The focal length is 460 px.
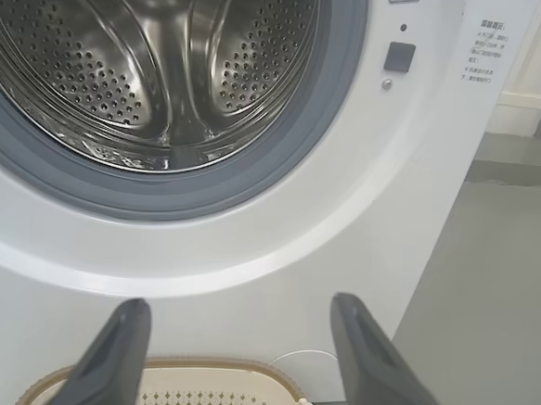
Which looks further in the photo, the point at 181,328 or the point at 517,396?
the point at 517,396

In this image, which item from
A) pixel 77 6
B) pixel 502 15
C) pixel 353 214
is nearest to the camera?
pixel 502 15

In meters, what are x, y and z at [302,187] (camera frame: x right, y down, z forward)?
(0.030, -0.013, 0.428)

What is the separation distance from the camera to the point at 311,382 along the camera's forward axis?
57.3 centimetres

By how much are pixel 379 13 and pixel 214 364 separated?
1.233 feet

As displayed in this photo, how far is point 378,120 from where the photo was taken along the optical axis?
403mm

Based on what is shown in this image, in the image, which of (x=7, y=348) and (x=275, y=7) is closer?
(x=7, y=348)

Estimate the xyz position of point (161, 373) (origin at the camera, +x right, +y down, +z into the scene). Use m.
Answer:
(-0.118, 0.186, 0.480)

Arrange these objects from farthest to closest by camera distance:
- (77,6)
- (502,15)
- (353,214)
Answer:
(77,6) > (353,214) > (502,15)

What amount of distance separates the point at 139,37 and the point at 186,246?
33.2cm

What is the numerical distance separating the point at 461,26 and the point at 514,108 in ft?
4.272

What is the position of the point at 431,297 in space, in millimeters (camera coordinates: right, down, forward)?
(295, 176, 847)

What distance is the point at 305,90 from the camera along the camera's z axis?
39.4 centimetres

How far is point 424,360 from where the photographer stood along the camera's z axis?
712 mm

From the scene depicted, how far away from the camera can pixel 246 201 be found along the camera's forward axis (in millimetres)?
430

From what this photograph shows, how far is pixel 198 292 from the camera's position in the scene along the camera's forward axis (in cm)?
45.2

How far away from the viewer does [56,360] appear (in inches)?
18.23

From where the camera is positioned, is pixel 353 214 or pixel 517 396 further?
pixel 517 396

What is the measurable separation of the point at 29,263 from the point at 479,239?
94.7cm

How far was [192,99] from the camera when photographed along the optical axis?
0.685m

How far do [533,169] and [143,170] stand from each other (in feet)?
4.172

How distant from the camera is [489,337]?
0.779 metres

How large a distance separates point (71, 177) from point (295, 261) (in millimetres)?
220
